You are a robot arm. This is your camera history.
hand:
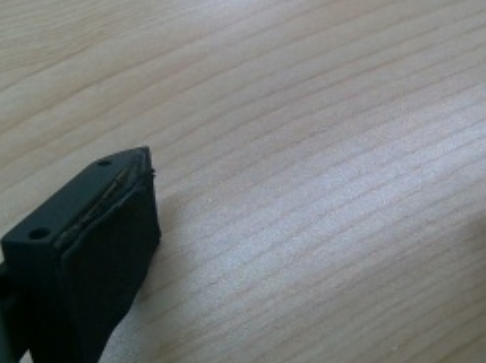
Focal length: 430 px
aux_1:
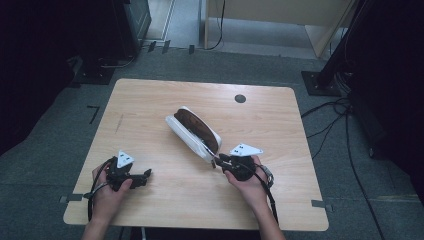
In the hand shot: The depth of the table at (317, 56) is 12.1 cm.
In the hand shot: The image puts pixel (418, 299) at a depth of 9.1 cm.
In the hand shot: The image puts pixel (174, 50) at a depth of 12.7 cm.
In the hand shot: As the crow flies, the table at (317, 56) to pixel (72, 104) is 7.0 cm.
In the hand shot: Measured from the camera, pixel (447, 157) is 10.4 cm away.
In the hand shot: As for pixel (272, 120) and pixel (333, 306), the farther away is pixel (272, 120).
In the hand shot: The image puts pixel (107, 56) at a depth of 12.8 cm.
